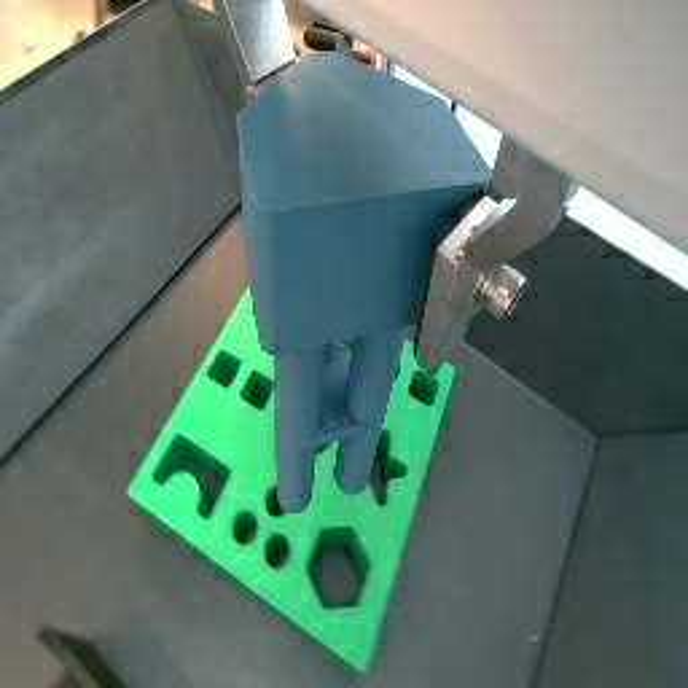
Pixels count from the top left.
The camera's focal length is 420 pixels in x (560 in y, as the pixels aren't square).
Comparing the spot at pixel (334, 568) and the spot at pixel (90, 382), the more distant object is the spot at pixel (90, 382).
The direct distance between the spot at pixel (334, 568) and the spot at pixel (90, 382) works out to 30.4 centimeters.
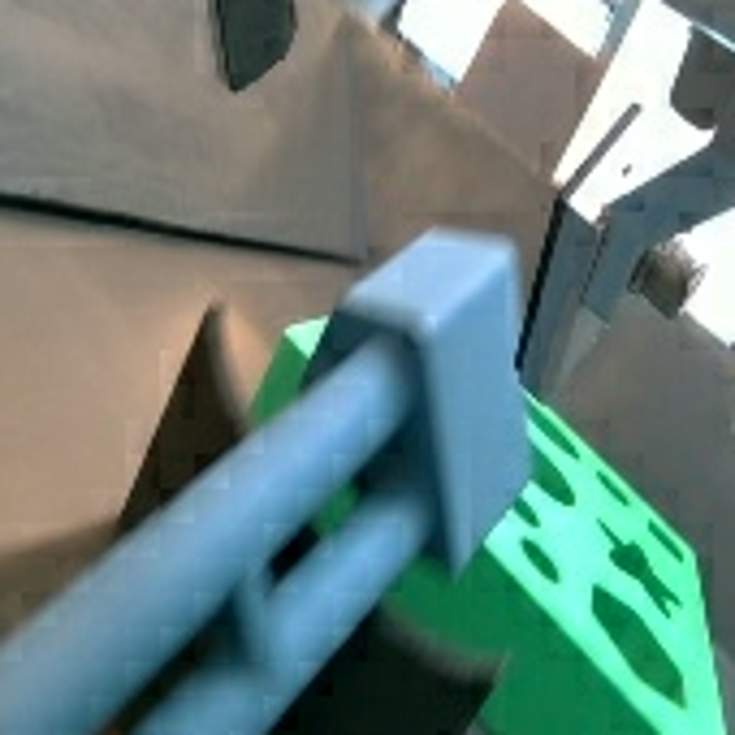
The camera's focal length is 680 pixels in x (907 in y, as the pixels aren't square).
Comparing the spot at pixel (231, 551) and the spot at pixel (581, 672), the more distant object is the spot at pixel (581, 672).
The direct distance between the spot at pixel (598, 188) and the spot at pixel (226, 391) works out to 17.0 centimeters.
